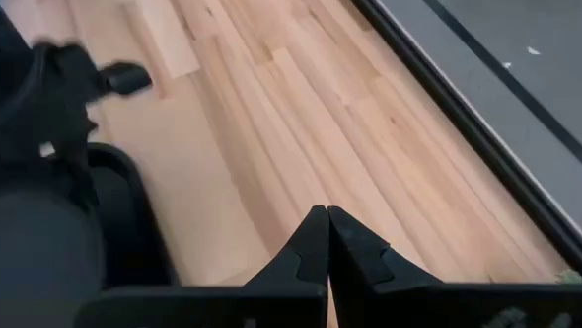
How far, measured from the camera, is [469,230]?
0.339 meters

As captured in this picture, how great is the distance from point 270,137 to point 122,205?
18.1 cm

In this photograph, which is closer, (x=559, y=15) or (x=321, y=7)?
(x=321, y=7)

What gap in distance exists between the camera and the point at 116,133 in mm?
397

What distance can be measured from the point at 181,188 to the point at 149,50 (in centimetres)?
22.0

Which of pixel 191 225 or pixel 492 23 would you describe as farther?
pixel 492 23

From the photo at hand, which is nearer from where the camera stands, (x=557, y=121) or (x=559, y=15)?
(x=557, y=121)

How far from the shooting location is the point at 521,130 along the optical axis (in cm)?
137.4

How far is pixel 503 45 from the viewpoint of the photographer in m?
1.593

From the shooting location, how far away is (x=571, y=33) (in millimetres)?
1618

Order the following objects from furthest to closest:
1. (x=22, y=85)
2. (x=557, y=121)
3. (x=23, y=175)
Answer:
1. (x=557, y=121)
2. (x=23, y=175)
3. (x=22, y=85)

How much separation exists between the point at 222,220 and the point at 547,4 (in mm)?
2226

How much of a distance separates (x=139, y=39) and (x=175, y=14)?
6.6cm

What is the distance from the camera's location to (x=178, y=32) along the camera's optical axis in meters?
0.469

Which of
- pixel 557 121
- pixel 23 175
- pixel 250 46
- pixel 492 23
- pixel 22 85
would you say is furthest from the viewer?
pixel 492 23

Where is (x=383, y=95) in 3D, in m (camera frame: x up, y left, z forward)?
(0.090, -0.121, 0.415)

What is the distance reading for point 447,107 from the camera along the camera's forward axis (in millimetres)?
397

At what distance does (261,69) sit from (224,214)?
20.5 centimetres

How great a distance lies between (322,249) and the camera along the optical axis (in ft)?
0.239

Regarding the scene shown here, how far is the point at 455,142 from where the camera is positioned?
15.11 inches

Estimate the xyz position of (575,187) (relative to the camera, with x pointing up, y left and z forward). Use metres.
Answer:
(-0.094, -1.156, 1.259)

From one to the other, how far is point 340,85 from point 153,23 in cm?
29.5

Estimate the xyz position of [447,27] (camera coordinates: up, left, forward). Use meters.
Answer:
(0.717, -0.821, 1.649)
